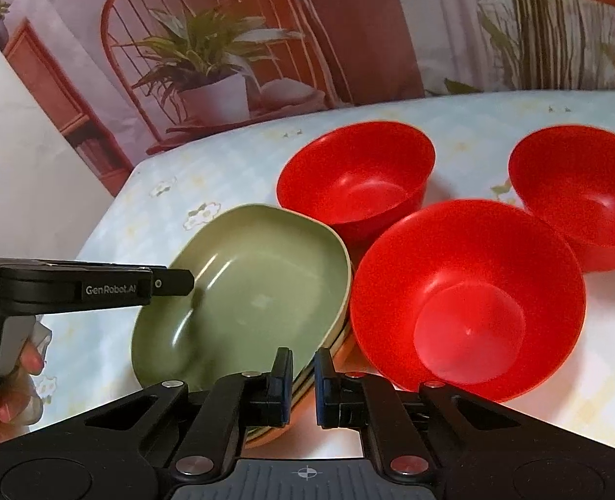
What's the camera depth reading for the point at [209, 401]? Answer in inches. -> 3.0 inches
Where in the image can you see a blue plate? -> blue plate not found
